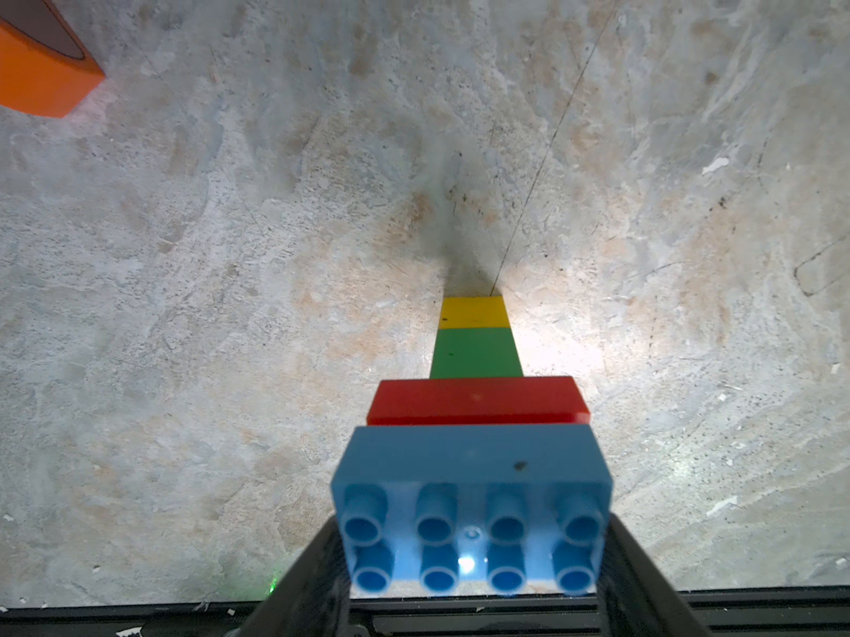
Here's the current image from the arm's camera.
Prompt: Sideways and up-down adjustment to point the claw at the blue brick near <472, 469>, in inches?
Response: Jog 0.0 inches to the left and 0.9 inches up.

